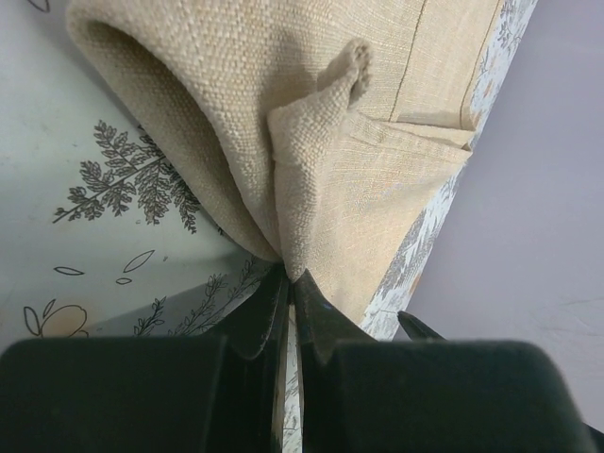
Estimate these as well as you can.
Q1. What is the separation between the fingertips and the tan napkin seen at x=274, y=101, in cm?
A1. approximately 7.6 centimetres

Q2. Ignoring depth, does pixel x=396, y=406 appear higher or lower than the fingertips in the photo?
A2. lower

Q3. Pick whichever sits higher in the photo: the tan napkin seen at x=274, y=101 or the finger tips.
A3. the tan napkin seen at x=274, y=101

